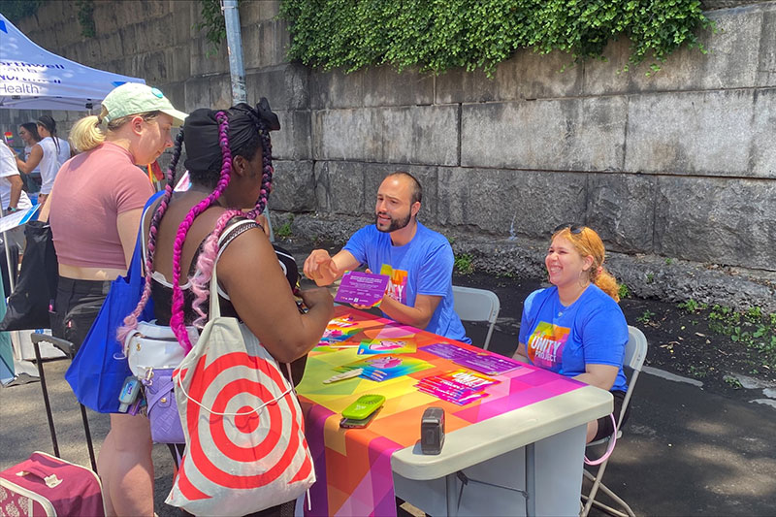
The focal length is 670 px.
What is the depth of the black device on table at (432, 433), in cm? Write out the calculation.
Endpoints: (433, 406), (431, 455)
Actual size ≈ 12.8 cm
Size in pixels = √((433 - 431)² + (455 - 406)²) = 49 px
Distance from the camera = focal length · actual size / size in pixels = 670 · 12.8 / 49 = 175.0 cm
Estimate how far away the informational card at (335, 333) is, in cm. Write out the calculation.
Endpoints: (317, 350), (352, 317)
Actual size ≈ 21.9 cm
Size in pixels = √((352 - 317)² + (350 - 317)²) = 48 px
Distance from the camera = focal length · actual size / size in pixels = 670 · 21.9 / 48 = 305.7 cm
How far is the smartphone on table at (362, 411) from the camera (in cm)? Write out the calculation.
Endpoints: (343, 428), (380, 394)
Actual size ≈ 15.1 cm
Size in pixels = √((380 - 343)² + (428 - 394)²) = 50 px
Distance from the camera = focal length · actual size / size in pixels = 670 · 15.1 / 50 = 202.3 cm
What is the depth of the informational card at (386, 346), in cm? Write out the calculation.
Endpoints: (358, 347), (416, 345)
Actual size ≈ 24.5 cm
Size in pixels = √((416 - 358)² + (347 - 345)²) = 58 px
Distance from the camera = focal length · actual size / size in pixels = 670 · 24.5 / 58 = 283.0 cm
